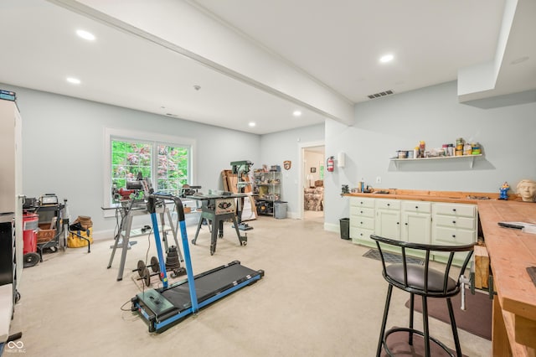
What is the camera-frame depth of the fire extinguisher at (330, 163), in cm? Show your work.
Edge pixels: (330, 156), (331, 172)
Physical size across the line of sight ≈ 38.3 cm
Size in the image = √((331 - 330)² + (172 - 156)²) = 16 px
Focal length ≈ 220 px
Depth = focal length × physical size / size in the image = 220 × 38.3 / 16 = 526.6 cm
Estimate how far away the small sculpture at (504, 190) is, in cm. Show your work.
Edge pixels: (505, 181), (503, 199)
Physical size across the line of sight ≈ 26.8 cm
Size in the image = √((505 - 503)² + (199 - 181)²) = 18 px
Depth = focal length × physical size / size in the image = 220 × 26.8 / 18 = 327.6 cm
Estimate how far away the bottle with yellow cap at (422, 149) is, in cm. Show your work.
Edge pixels: (422, 140), (421, 158)
Physical size across the line of sight ≈ 31.2 cm
Size in the image = √((422 - 421)² + (158 - 140)²) = 18 px
Depth = focal length × physical size / size in the image = 220 × 31.2 / 18 = 381.3 cm
